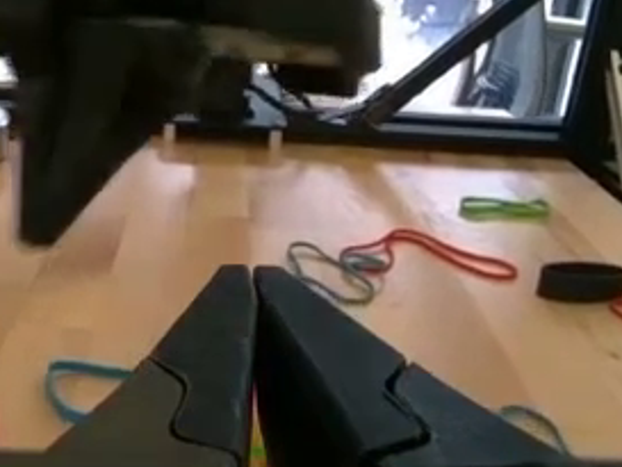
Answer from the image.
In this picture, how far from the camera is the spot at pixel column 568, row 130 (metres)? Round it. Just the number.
0.80
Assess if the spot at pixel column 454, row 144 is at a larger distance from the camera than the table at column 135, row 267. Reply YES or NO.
YES.
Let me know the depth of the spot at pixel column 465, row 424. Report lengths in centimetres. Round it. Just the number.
7
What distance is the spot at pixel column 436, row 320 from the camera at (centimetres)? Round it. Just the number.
48
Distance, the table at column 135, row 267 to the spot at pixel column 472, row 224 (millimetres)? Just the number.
281
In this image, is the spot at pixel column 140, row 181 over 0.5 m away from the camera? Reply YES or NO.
YES.
